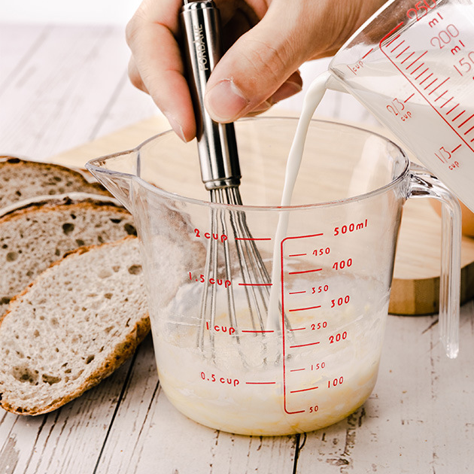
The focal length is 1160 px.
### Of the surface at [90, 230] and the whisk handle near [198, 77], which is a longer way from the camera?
the surface at [90, 230]

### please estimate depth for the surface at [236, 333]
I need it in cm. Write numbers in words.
forty-three centimetres

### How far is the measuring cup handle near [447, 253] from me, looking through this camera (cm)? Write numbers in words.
forty-five centimetres

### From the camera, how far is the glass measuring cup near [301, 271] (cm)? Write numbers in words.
forty-three centimetres

